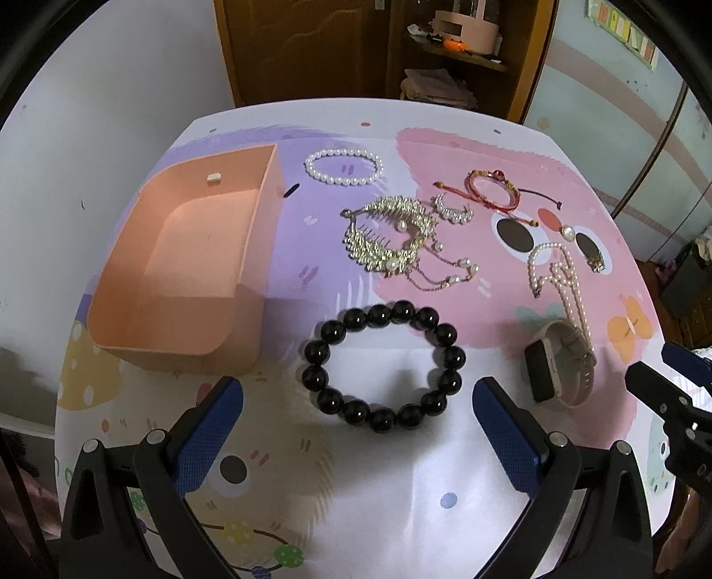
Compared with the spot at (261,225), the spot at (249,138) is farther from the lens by 122mm.
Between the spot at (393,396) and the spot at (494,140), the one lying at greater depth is the spot at (494,140).
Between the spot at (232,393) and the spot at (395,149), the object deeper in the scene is the spot at (395,149).
